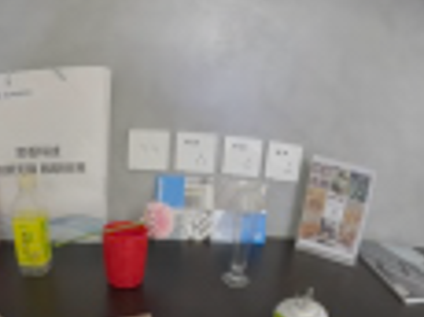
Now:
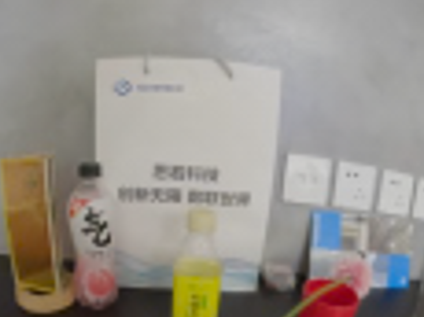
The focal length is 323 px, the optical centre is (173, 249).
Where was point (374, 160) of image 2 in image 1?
[216, 128]
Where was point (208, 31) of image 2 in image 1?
[69, 41]
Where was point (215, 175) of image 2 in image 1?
[58, 151]
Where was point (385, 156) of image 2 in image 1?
[230, 124]
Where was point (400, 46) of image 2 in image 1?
[249, 23]
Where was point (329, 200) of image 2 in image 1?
[171, 166]
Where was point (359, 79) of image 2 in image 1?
[199, 60]
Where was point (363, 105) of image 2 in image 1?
[202, 82]
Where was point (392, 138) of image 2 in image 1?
[235, 107]
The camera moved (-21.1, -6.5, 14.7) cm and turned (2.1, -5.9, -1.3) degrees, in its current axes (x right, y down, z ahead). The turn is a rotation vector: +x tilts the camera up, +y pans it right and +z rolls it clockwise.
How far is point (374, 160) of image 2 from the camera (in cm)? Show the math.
In image 1: (216, 128)
Lens distortion: too large to triangulate
Estimated depth ≈ 49.9 cm
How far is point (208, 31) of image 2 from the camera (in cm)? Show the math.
In image 1: (69, 41)
Lens distortion: too large to triangulate
Estimated depth ≈ 44.4 cm
